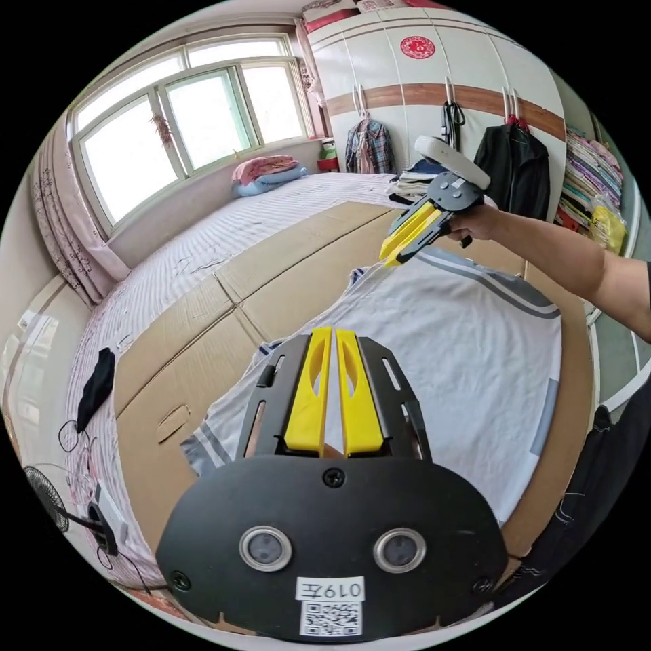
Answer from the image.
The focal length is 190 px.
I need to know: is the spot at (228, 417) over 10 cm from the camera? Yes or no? Yes
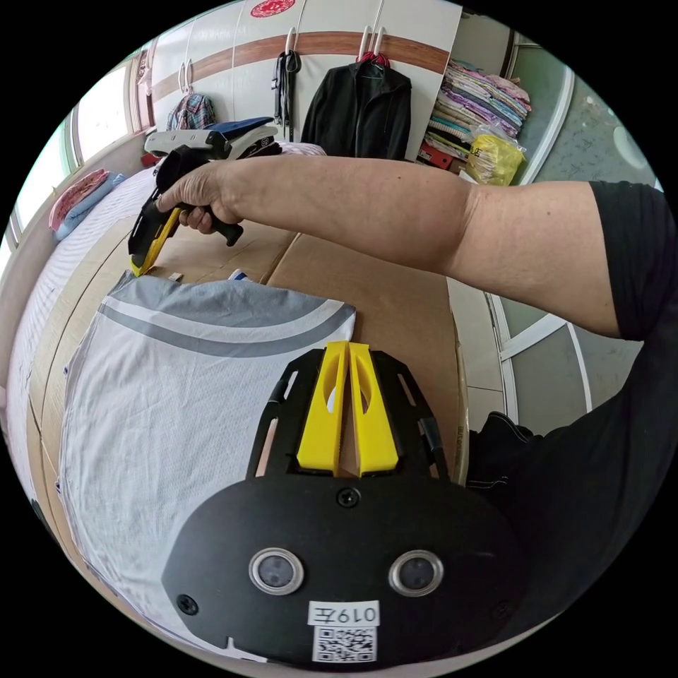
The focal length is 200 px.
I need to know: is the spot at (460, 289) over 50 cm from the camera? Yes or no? Yes
